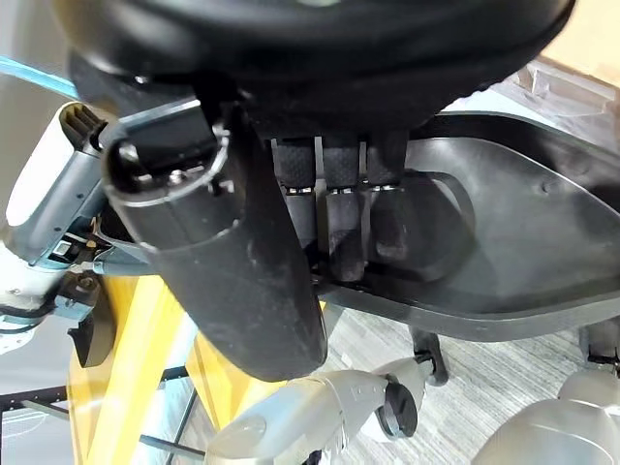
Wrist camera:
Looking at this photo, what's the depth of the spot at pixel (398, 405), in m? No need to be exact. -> 0.48 m
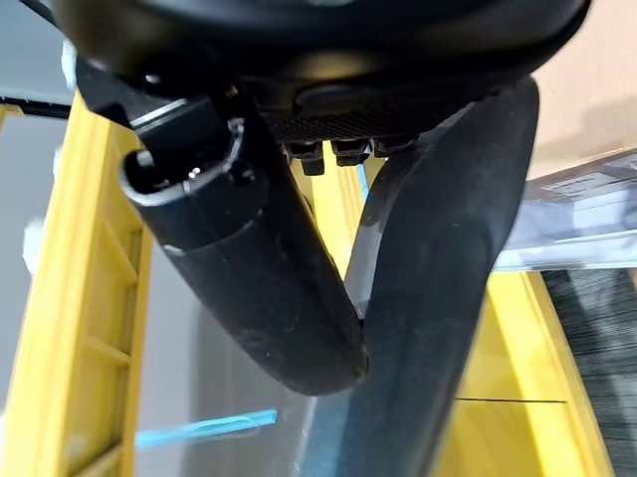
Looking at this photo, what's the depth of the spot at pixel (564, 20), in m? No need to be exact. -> 0.05 m
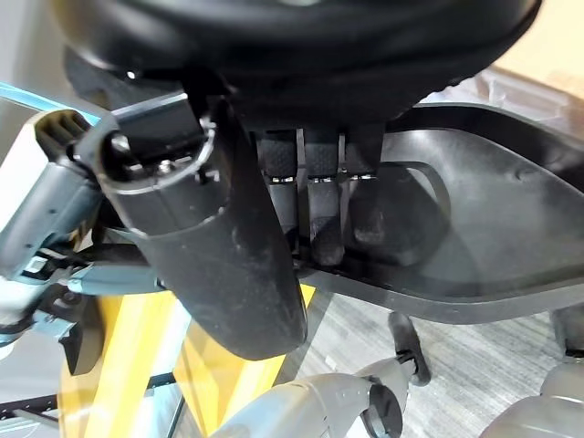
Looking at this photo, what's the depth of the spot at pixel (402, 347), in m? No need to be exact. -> 0.72 m
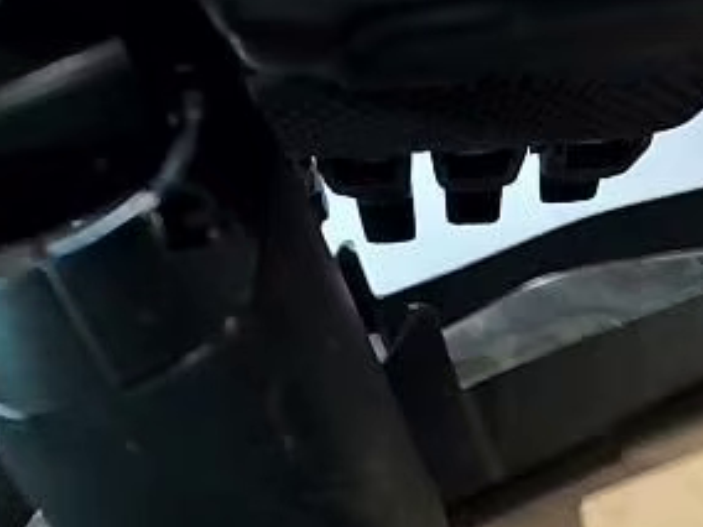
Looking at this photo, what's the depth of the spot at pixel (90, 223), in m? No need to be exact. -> 0.05 m
